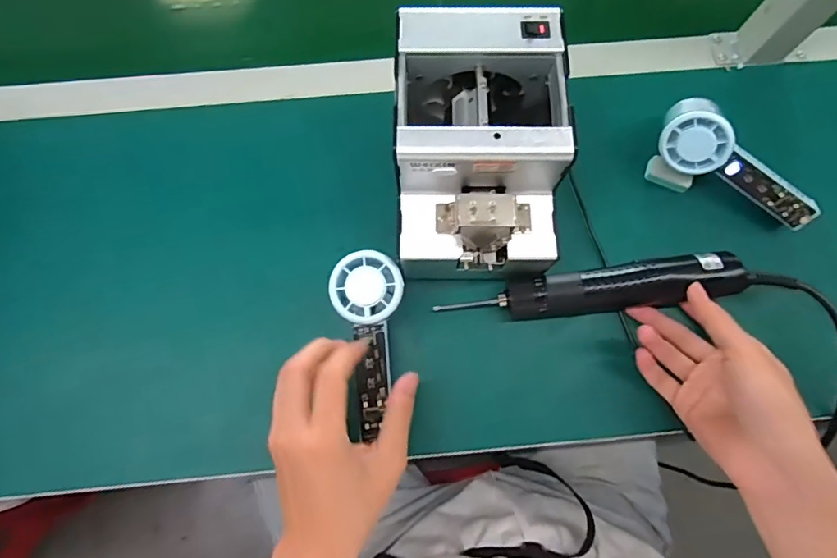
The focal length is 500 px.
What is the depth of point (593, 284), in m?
0.412
